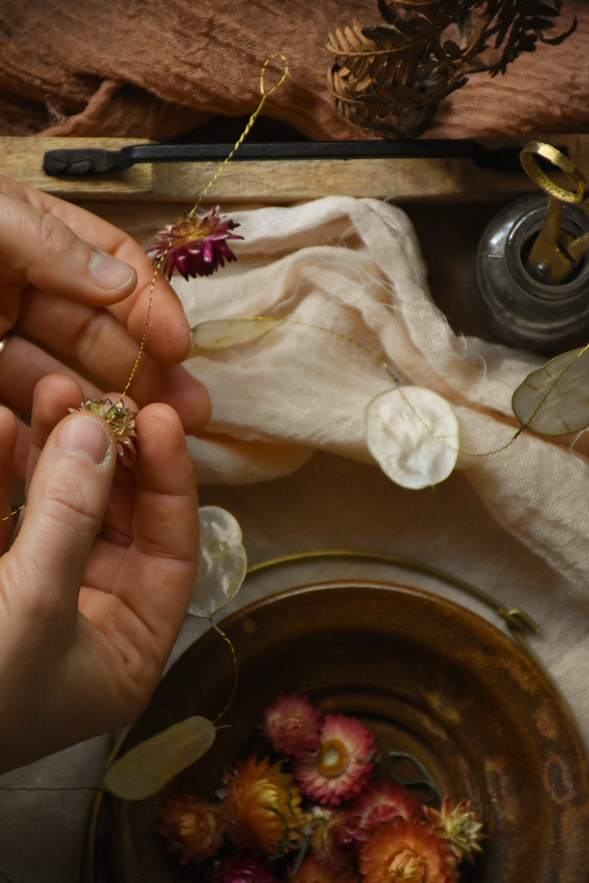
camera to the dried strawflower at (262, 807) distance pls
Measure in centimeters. 39.6 cm
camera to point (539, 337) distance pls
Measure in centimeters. 42.5 cm
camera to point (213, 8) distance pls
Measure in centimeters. 44.2 cm
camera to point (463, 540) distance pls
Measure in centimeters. 45.3 cm
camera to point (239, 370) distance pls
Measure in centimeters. 43.6 cm
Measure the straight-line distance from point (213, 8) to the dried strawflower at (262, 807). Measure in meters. 0.309 m
